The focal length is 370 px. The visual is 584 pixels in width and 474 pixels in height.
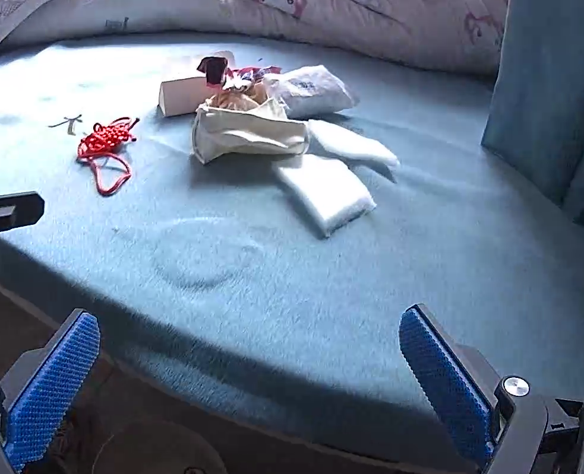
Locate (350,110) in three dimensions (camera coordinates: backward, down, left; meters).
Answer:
(-0.380, -0.137, -0.066)

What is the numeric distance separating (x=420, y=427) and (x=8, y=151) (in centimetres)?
37.7

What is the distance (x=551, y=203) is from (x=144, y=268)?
0.373 m

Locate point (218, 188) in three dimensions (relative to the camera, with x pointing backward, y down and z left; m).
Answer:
(-0.253, -0.034, 0.051)

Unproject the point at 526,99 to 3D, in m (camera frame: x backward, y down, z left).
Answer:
(-0.296, -0.131, -0.241)

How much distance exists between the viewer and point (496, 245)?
249 millimetres

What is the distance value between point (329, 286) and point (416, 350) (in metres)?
0.101

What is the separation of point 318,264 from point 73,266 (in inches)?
5.67

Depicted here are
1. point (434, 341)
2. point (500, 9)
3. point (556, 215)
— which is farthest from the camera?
point (500, 9)

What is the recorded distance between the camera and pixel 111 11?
493 millimetres

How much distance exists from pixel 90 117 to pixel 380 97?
1.096 ft

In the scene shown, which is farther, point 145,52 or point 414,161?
point 145,52

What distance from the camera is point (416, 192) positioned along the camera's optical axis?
0.928 ft

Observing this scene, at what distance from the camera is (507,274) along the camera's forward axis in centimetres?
22.9

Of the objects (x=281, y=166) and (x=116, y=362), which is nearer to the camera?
(x=116, y=362)

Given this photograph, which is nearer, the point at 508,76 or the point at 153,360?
the point at 153,360

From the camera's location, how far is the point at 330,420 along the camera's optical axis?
0.162 metres

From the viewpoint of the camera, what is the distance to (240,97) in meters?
0.301

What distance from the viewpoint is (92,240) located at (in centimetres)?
20.2

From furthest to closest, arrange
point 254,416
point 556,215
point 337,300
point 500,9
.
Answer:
point 500,9 → point 556,215 → point 337,300 → point 254,416

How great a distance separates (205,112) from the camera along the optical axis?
245 millimetres

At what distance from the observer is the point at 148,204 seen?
0.232m

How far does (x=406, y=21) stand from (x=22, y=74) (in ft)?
1.919
